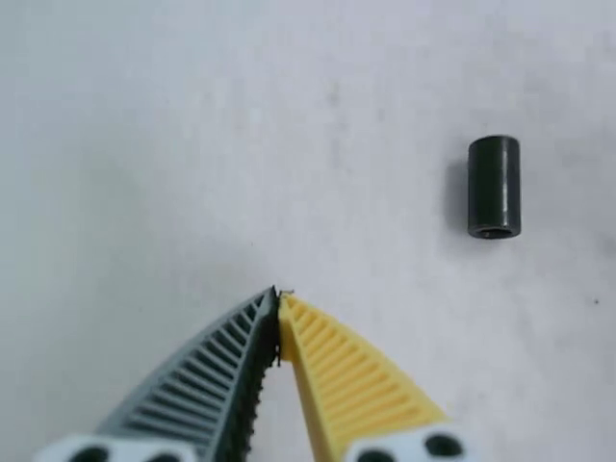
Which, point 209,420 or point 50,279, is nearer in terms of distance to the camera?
point 209,420

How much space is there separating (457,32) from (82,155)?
17.5cm

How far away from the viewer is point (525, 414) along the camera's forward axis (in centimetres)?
14.6

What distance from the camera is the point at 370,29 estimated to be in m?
0.188

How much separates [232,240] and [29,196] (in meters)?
0.105

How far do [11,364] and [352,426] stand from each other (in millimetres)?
175

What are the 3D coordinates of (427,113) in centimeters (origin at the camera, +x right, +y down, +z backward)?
(4.7, -4.8, -17.5)

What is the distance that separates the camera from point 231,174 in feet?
0.610

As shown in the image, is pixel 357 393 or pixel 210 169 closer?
pixel 357 393

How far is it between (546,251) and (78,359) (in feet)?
0.618

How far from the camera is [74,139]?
20.7cm

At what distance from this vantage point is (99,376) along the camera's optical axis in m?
0.178

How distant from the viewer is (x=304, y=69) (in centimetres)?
19.0

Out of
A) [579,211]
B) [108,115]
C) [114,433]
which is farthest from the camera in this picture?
[108,115]

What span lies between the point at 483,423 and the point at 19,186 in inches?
8.81

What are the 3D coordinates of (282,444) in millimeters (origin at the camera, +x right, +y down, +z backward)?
(-10, 77, -159)

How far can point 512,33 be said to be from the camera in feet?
0.574

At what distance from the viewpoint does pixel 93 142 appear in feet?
0.671

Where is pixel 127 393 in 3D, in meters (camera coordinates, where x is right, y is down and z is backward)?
(-0.073, 0.064, -0.174)

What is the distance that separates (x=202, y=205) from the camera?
186mm

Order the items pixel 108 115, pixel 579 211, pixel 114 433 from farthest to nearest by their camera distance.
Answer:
pixel 108 115 → pixel 579 211 → pixel 114 433

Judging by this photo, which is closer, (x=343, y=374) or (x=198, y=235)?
(x=343, y=374)
